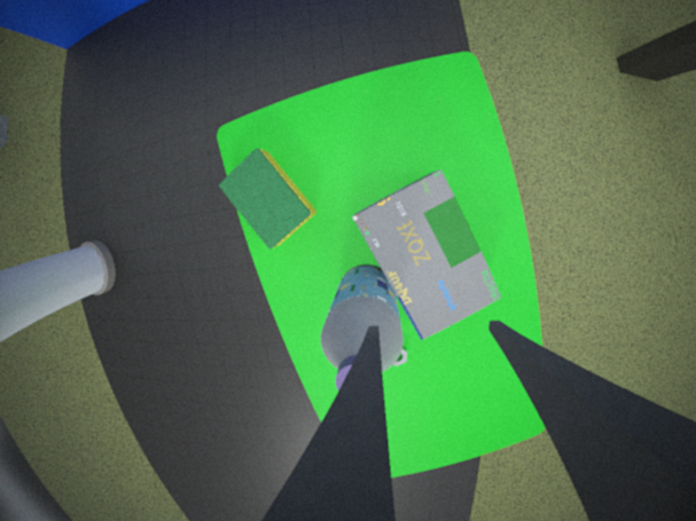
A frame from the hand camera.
lateral gap from the gripper to the spot at [517, 211] = right by 16.1 cm
pre-approach gripper alignment for the sponge at [266, 198] = left by 14.4 cm; up by 4.6 cm
the bottle left-right relation to gripper = left
the box at [428, 254] forward offset from the gripper tips along the tool axis = 19.8 cm
gripper line-up move for the spot at [453, 212] = right by 5.8 cm; up by 3.3 cm
TCP lateral offset to the spot at [461, 434] = right by 12.1 cm
the spot at [461, 434] vert. offset from the gripper's centerline, wrist cam = down by 32.0 cm
